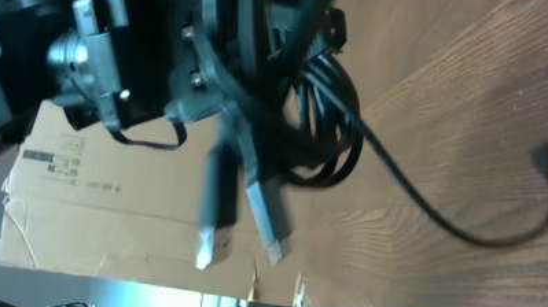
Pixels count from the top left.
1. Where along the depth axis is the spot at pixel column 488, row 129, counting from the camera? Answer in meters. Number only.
0.361
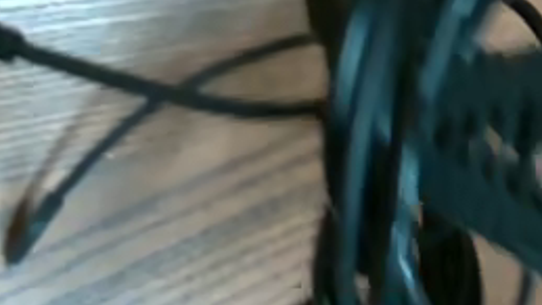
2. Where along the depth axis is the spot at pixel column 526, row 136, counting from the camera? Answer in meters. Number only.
0.126
